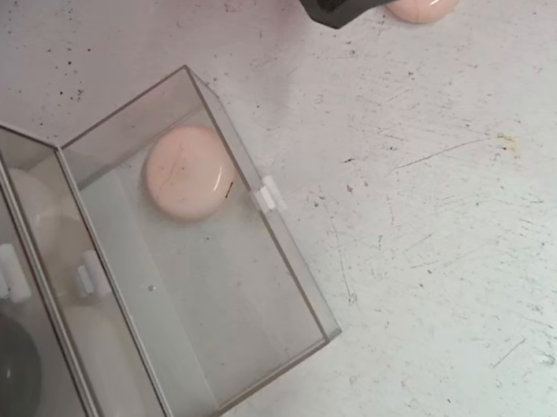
> Tell me the distance between pixel (102, 238) and pixel (459, 20). Report lengths in cm.
~23.9cm
> how far away is pixel (183, 142) from the camera in this shot
Report lengths in cm.
~29.6cm
> what is distance of pixel (113, 138) to the camera
Report lengths in cm.
~33.3cm
> What depth does the camera see pixel (102, 238) at? Report lengths in cm.
~32.8cm
> How far does the camera sit from pixel (343, 247)? Report lengths in cm.
~28.9cm
> Depth estimate for pixel (330, 111), please. Report lengths in cm.
~29.9cm
